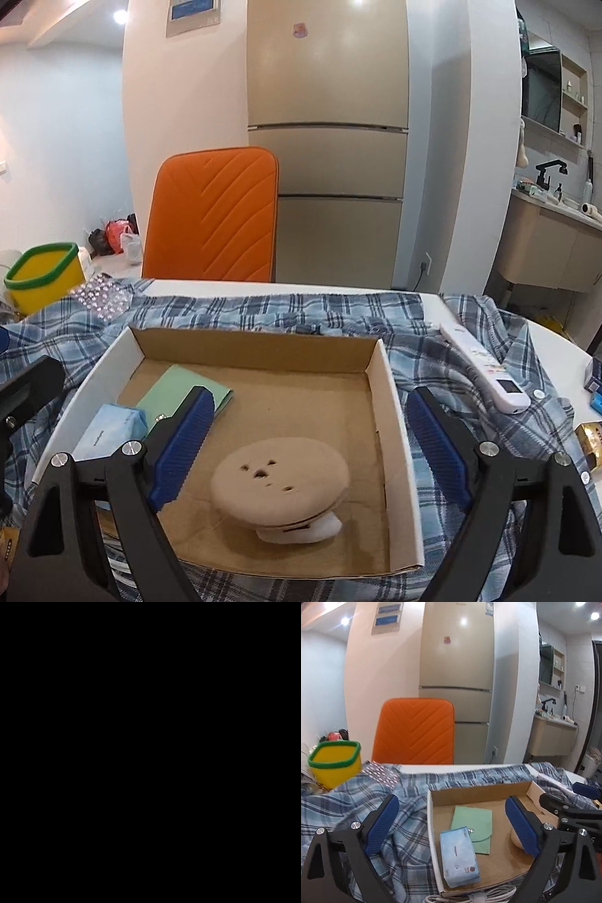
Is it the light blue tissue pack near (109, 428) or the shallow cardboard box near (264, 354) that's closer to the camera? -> the light blue tissue pack
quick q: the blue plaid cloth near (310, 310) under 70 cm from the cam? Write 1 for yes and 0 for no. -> 1
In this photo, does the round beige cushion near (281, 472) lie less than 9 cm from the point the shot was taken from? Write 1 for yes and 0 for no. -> 0
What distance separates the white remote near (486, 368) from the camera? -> 21.0 cm
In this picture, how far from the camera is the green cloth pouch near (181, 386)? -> 22.3 cm
